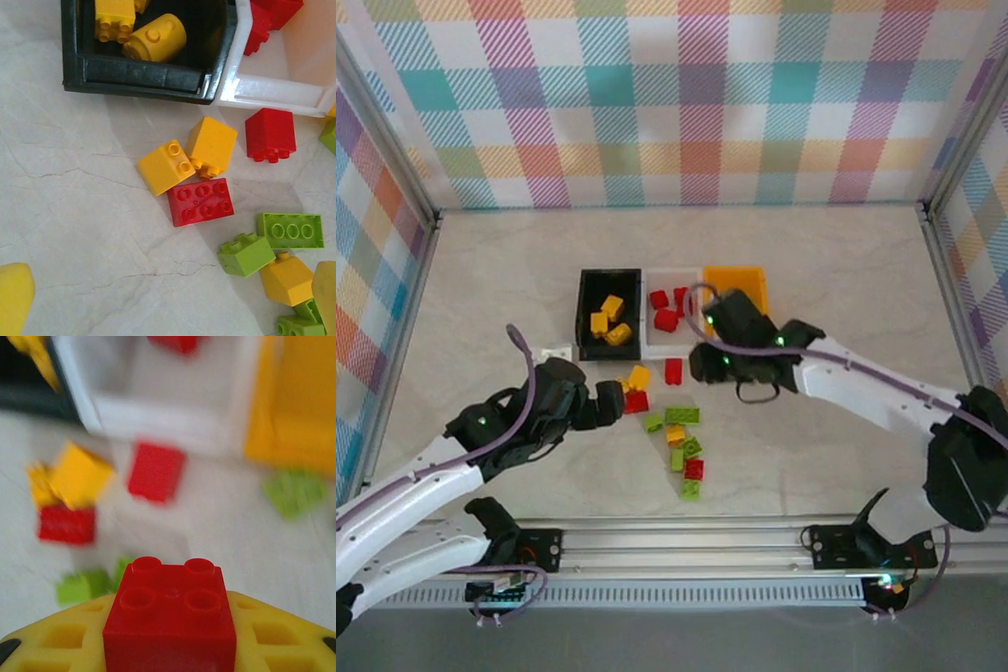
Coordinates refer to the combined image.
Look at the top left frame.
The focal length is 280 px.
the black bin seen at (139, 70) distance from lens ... 21.1 cm
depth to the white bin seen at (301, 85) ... 25.1 cm
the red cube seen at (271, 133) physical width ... 4.4 cm
